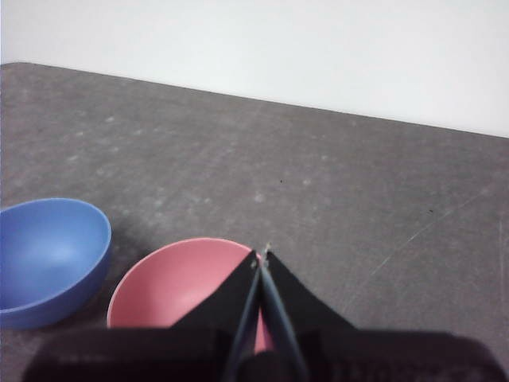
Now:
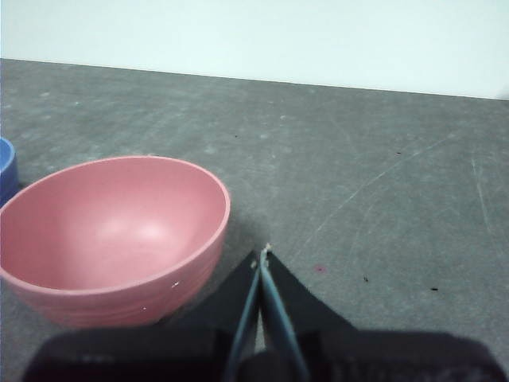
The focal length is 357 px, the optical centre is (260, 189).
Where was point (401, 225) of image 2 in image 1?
[425, 299]
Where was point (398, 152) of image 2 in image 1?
[431, 210]
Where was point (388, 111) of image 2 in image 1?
[426, 154]
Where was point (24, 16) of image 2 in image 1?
[86, 31]
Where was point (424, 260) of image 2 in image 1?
hidden
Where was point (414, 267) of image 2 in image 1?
hidden
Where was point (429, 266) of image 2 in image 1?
hidden
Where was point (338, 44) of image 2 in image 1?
[383, 79]
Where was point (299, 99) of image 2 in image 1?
[340, 134]
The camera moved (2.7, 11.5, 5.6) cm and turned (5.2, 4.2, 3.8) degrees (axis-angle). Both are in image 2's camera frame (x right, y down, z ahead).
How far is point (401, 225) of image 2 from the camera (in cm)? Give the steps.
Same point in image 1: (425, 299)
Lens distortion: small
Corrected for the turn = (425, 299) rotated by (-5.2, -4.2, -3.8) degrees = (407, 321)
Shift in y = 321 - 225 = 96 px
Pixels from centre = 321 - 189 = 132 px
Depth = (focal length × move down - pixels from centre × move ahead) / shift = (357 × 11.5 - 132 × 5.6) / 96 = (4105.5 - 739.2) / 96 = 3366.3 / 96 = 35.1 cm
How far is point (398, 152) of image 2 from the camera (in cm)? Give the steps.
Same point in image 1: (431, 210)
Lens distortion: small
Corrected for the turn = (431, 210) rotated by (-5.2, -4.2, -3.8) degrees = (403, 231)
Shift in y = 231 - 152 = 79 px
Pixels from centre = 231 - 189 = 42 px
Depth = (focal length × move down - pixels from centre × move ahead) / shift = (357 × 11.5 - 42 × 5.6) / 79 = (4105.5 - 235.2) / 79 = 3870.3 / 79 = 49.0 cm
